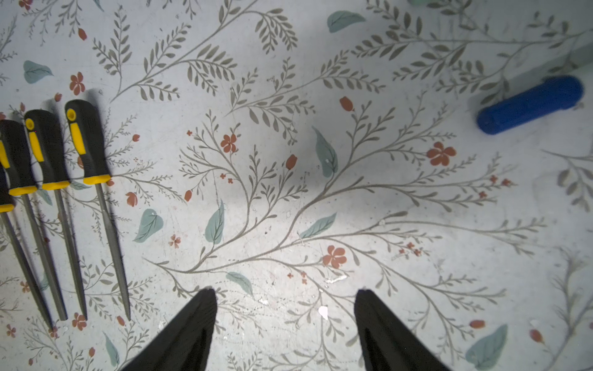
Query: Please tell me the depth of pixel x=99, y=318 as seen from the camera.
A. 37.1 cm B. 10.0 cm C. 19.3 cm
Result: C
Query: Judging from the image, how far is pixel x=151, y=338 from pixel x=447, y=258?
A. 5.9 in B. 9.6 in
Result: B
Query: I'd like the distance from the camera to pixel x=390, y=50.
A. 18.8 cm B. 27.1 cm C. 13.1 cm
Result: C
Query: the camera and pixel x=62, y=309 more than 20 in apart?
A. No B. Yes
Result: A
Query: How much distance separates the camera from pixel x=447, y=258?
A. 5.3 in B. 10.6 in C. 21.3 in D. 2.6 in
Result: A
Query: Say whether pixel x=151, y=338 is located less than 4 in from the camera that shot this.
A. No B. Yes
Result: A
